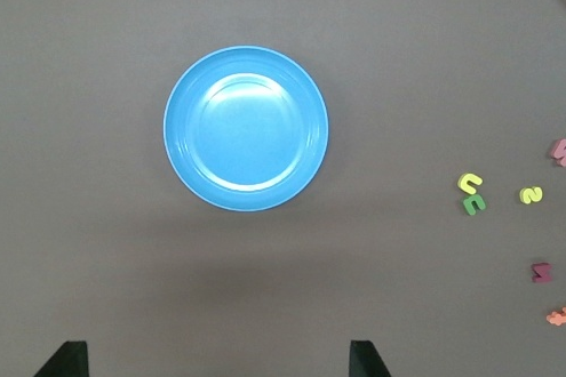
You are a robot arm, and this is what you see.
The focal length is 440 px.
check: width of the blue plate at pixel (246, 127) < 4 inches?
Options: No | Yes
No
